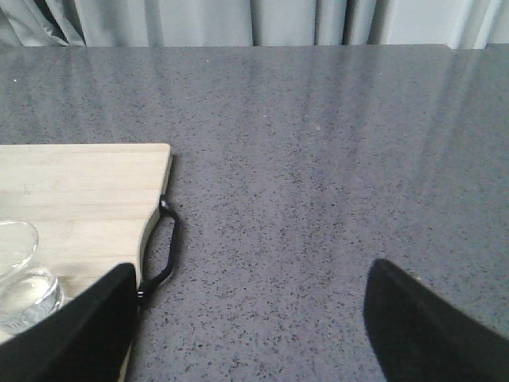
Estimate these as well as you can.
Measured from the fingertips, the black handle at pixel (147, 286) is 20.0 cm away.
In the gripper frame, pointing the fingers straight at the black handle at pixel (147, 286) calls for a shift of 8.1 cm to the left and 10.5 cm down.
